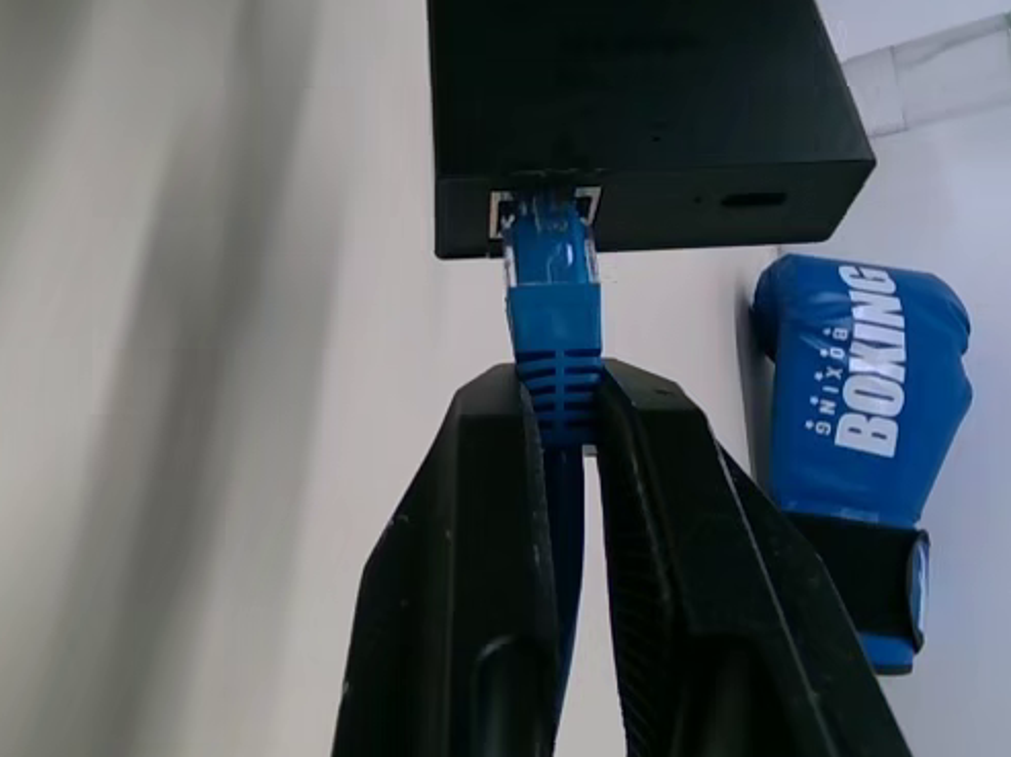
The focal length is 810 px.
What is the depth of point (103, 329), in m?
0.158
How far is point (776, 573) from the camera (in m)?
0.066
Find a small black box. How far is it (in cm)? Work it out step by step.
Location: (661, 74)
Edges: (433, 102), (845, 84)
Span in the image = √((845 - 433)² + (102 - 84)²) = 412 px
Physical span ≈ 5.4 cm
Depth = focal length × physical span / span in the image = 810 × 5.4 / 412 = 10.6 cm
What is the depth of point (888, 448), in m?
0.471
